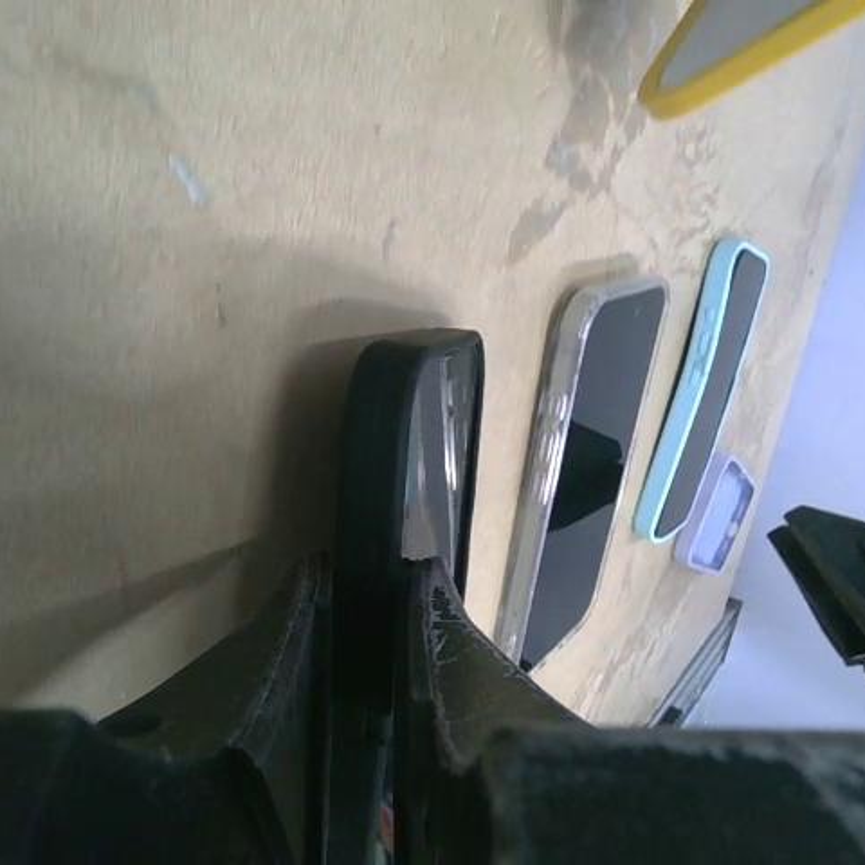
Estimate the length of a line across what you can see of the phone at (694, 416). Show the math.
True span ≈ 15.3 cm
Edge pixels: (658, 543), (746, 242)
Apparent span = √((746 − 658)² + (543 − 242)²) = 314 px
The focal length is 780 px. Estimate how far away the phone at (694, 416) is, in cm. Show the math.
Depth = focal length × true span ÷ apparent span = 780 × 15.3 ÷ 314 = 38.0 cm
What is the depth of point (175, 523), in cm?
13.8
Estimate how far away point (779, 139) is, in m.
0.400
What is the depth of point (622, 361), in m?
0.266
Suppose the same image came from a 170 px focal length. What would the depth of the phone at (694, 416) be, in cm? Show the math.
Depth = focal length × true span ÷ apparent span = 170 × 15.3 ÷ 314 = 8.3 cm
